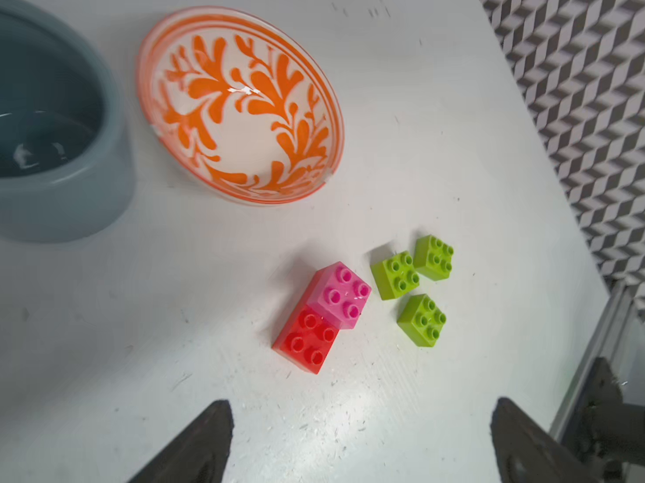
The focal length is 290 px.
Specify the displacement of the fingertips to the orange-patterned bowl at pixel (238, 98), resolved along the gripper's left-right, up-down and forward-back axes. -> Left by 3.1 inches, up by 3.1 inches and forward by 6.7 inches
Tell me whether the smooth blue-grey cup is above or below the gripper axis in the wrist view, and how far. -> Up by 2.4 inches
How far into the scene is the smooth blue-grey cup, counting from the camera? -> Around 5.7 inches
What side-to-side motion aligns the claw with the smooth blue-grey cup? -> Left by 6.5 inches
